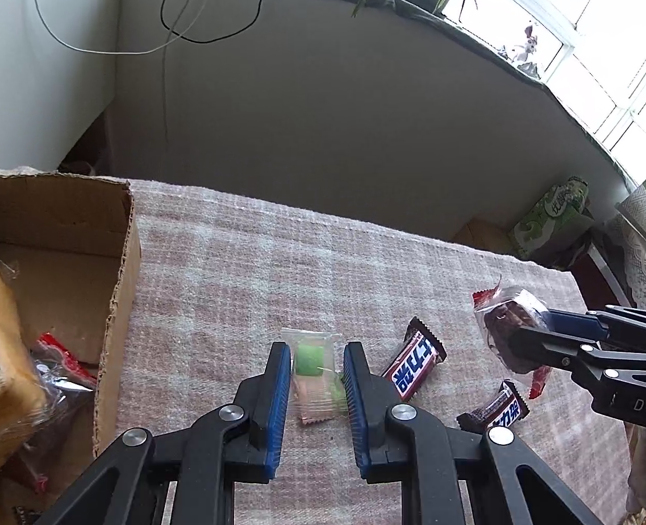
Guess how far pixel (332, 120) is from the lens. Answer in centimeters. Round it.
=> about 59cm
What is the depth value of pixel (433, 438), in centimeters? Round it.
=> about 7cm
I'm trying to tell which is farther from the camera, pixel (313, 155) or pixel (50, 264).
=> pixel (313, 155)
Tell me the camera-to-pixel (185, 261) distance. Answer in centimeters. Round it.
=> about 21cm
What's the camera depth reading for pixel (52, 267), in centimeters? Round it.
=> about 16cm
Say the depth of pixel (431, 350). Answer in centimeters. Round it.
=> about 22cm
